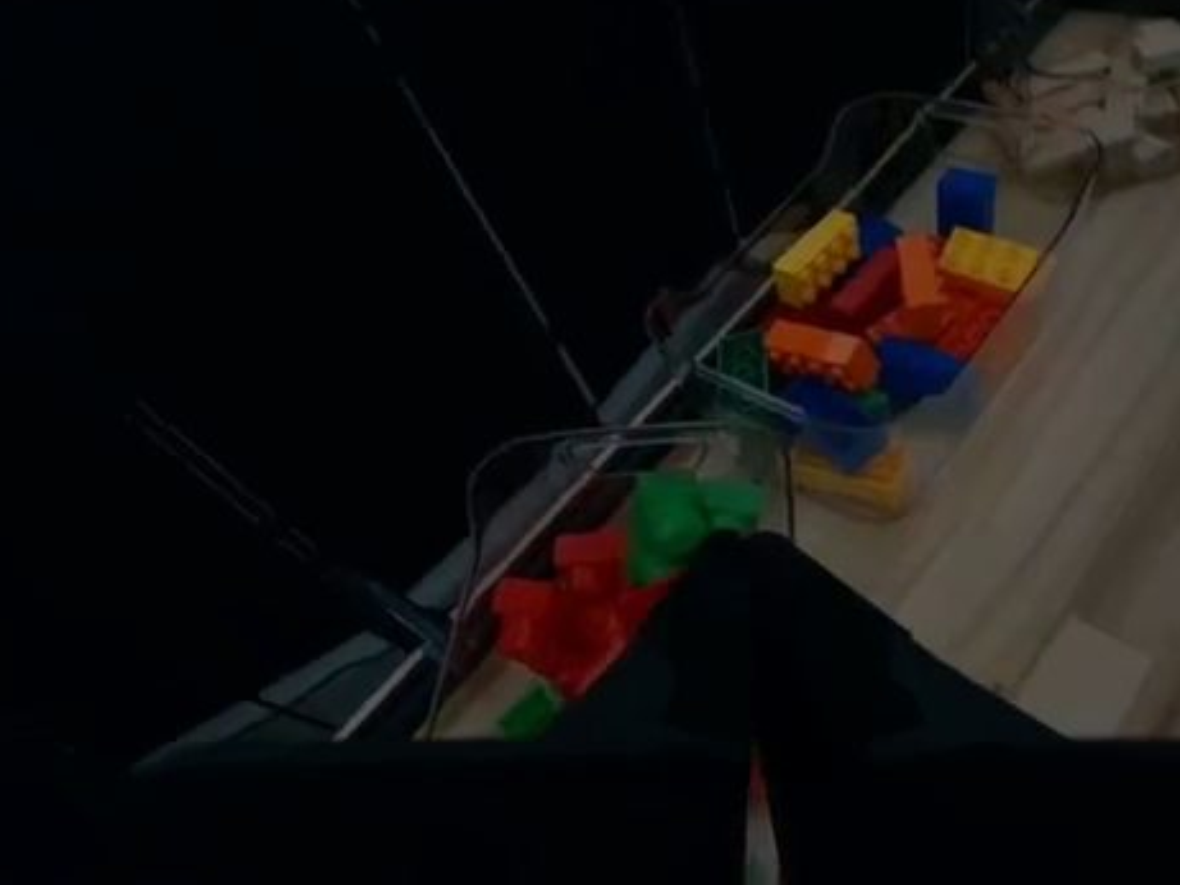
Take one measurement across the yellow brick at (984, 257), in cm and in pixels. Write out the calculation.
True size ≈ 5.3 cm
Edge pixels: (947, 246), (1030, 272)
Size in pixels = sqrt((1030 - 947)^2 + (272 - 246)^2) = 87 px
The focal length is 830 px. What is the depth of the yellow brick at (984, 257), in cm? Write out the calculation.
Distance = focal length * true size / size in pixels = 830 * 5.3 / 87 = 50.6 cm
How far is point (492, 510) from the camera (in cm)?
51.1
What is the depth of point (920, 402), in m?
0.505
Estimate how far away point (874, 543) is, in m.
0.476
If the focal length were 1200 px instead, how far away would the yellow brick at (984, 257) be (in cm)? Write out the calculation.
Distance = focal length * true size / size in pixels = 1200 * 5.3 / 87 = 73.1 cm
